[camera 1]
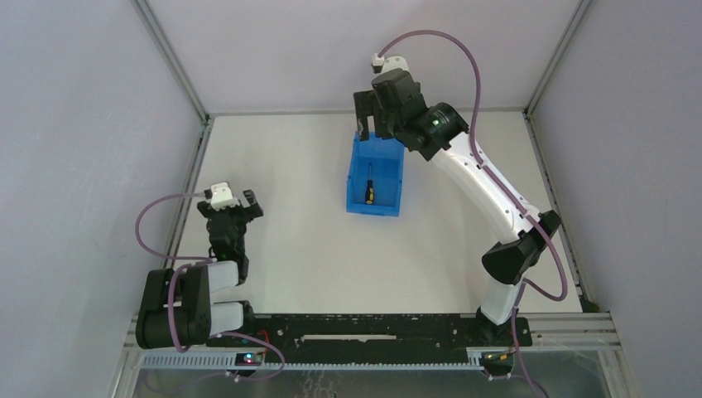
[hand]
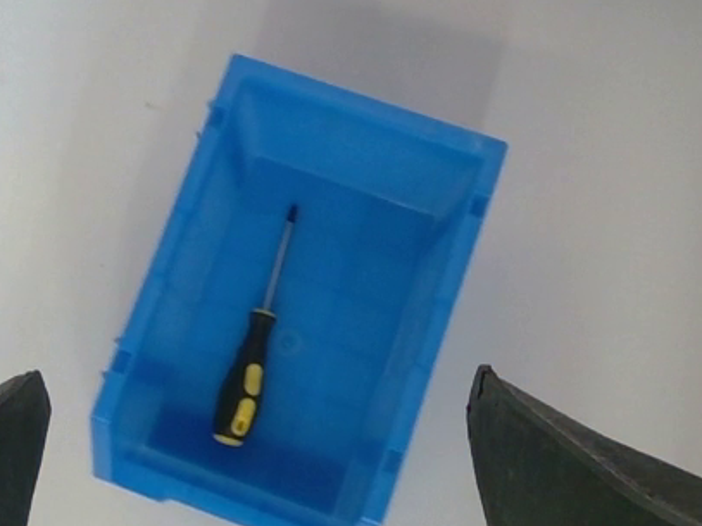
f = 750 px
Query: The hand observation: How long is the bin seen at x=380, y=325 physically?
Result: Roughly 24.1 centimetres.
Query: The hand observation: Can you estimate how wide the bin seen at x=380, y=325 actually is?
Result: Roughly 15.0 centimetres.
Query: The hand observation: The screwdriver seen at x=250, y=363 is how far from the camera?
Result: Roughly 45.9 centimetres.
